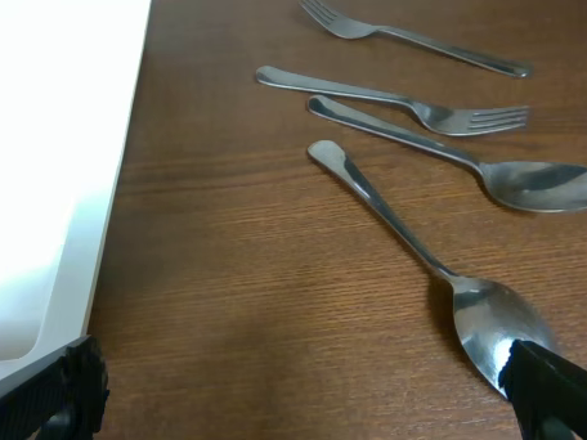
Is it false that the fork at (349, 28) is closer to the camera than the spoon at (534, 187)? yes
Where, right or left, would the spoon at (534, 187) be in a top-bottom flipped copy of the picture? right
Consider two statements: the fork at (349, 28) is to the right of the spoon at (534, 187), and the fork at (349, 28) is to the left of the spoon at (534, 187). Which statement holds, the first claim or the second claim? the second claim
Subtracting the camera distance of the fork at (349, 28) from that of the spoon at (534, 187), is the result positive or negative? negative
